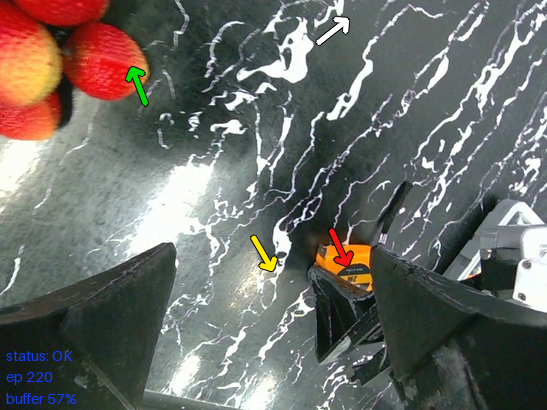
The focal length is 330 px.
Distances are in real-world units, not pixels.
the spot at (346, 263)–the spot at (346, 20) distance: 18.7 cm
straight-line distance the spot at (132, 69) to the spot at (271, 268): 18.2 cm
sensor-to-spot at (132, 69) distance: 16.8 cm
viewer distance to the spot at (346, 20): 22.7 cm
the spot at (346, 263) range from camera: 28.6 cm
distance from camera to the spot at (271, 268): 28.4 cm
